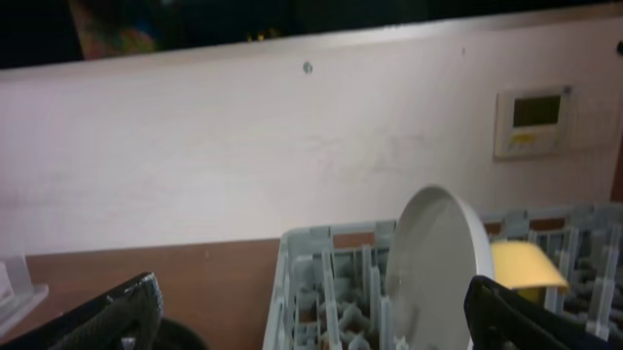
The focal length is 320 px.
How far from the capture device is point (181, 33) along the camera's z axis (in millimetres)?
570

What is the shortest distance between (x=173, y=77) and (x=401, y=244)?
49.5 cm

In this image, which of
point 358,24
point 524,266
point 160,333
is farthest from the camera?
point 358,24

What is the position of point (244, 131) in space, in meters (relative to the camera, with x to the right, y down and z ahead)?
(-0.123, -0.082, 0.609)

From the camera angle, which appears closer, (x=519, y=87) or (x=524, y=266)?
(x=524, y=266)

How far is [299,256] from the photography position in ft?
1.528

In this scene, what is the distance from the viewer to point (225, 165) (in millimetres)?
627

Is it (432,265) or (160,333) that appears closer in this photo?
(432,265)

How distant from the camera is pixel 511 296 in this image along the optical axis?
7.7 centimetres

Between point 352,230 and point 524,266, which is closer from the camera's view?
point 524,266

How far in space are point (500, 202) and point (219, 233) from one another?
57.5cm

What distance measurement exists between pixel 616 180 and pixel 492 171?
0.763 feet

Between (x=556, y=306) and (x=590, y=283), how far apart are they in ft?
0.454

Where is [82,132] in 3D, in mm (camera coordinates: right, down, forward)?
(-447, -82, 618)

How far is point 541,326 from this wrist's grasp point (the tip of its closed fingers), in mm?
57

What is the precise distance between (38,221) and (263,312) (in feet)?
1.864

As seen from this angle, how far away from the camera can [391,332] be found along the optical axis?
1.026 ft

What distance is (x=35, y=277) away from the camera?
1.980 feet

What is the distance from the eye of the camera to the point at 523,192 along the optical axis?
24.21 inches

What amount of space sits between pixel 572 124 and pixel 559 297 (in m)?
0.408

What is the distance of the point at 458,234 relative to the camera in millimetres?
281

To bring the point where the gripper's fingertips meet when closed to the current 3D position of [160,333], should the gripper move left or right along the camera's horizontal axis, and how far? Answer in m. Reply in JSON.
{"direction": "left", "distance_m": 0.193}

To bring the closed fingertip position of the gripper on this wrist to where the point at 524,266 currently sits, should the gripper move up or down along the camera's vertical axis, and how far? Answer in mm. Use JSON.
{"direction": "down", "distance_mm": 54}

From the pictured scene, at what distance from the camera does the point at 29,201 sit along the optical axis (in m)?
0.659

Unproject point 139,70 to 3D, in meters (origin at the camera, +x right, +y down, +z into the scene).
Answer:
(-0.315, -0.194, 0.585)

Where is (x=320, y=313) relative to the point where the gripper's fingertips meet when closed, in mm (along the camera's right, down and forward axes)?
(16, 148, 319)

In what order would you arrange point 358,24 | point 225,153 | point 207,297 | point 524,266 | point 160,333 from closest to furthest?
point 524,266, point 160,333, point 207,297, point 358,24, point 225,153
